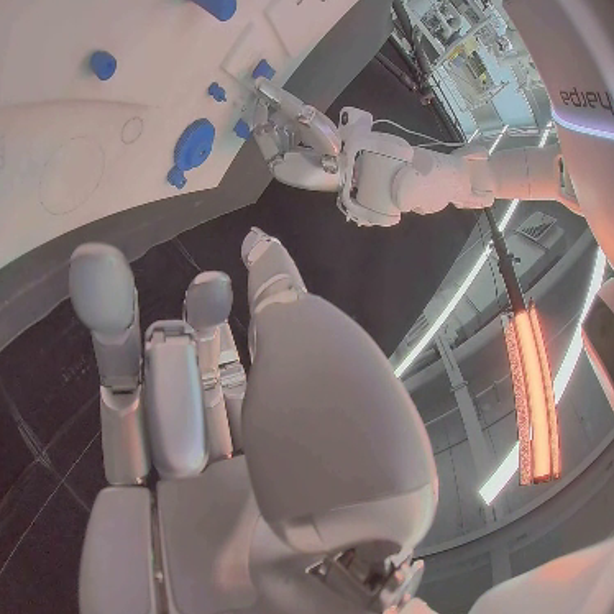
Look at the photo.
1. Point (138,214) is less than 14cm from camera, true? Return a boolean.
false
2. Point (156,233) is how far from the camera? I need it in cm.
approx. 30.9cm
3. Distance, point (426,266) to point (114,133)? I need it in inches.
approx. 57.0in
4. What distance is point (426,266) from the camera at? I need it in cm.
approx. 125.9cm
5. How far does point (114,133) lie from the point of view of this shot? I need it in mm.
approx. 115mm
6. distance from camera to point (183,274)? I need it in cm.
approx. 71.9cm
